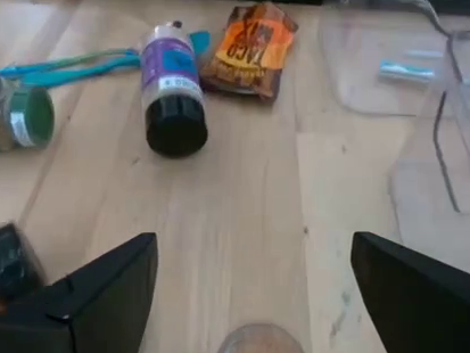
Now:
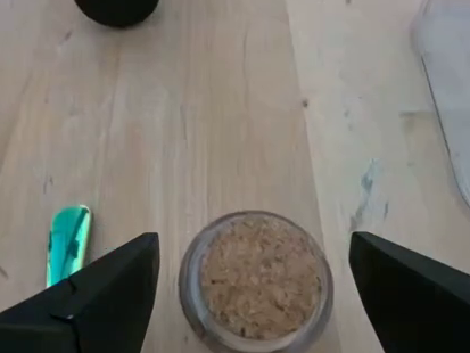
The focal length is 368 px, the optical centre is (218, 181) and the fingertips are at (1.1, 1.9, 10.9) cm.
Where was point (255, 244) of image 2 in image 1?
[263, 350]
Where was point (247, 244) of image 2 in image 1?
[258, 350]
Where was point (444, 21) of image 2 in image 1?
[412, 175]
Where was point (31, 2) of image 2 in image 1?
[110, 131]
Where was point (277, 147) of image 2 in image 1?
[282, 264]
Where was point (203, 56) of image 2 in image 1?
[233, 185]
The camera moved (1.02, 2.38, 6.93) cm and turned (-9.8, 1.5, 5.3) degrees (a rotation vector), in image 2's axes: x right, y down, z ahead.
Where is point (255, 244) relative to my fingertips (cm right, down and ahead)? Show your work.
In image 1: (263, 350)
Lens distortion: small, but the parallax is too slight for a reliable depth
Estimated depth ≈ 9.1 cm
Right of the camera = (x − centre x) × depth ÷ focal length = (255 − 218) × 9.1 ÷ 368 = 0.9 cm
Down from the camera = (y − centre y) × depth ÷ focal length = (244 − 181) × 9.1 ÷ 368 = 1.6 cm
Offset = (right, down, depth) − fingertips = (0.9, 1.6, 9.1) − (1.1, 1.9, 10.9) = (-0.2, -0.3, -1.8) cm
Between the fingers? yes
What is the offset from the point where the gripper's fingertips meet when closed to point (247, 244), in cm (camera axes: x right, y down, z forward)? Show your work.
In image 1: (258, 350)
Lens distortion: small, but the parallax is too slight for a reliable depth
Estimated depth ≈ 9.1 cm
Right of the camera = (x − centre x) × depth ÷ focal length = (247 − 218) × 9.1 ÷ 368 = 0.7 cm
Down from the camera = (y − centre y) × depth ÷ focal length = (244 − 181) × 9.1 ÷ 368 = 1.6 cm
Offset = (right, down, depth) − fingertips = (0.7, 1.6, 9.1) − (1.1, 1.9, 10.9) = (-0.4, -0.3, -1.8) cm
Between the fingers? yes
